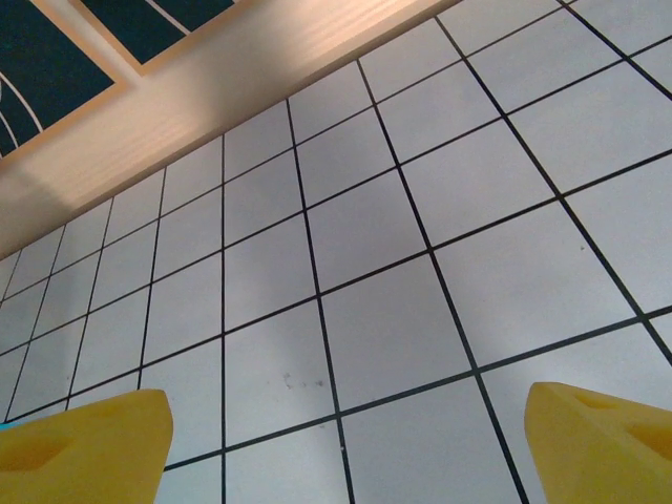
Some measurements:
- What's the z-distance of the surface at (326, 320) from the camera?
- approx. 0.336 m
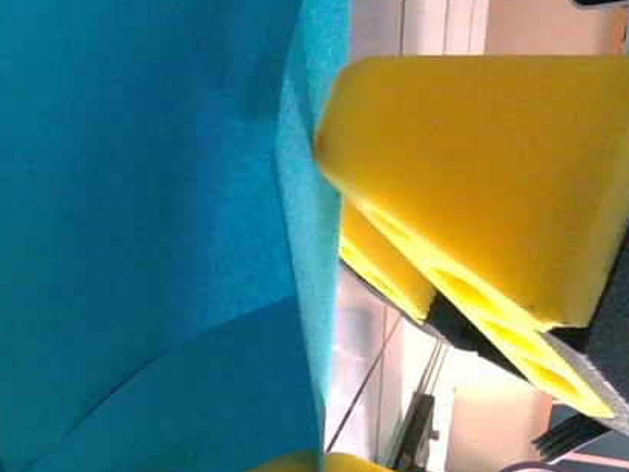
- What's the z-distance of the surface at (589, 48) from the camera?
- approx. 0.541 m
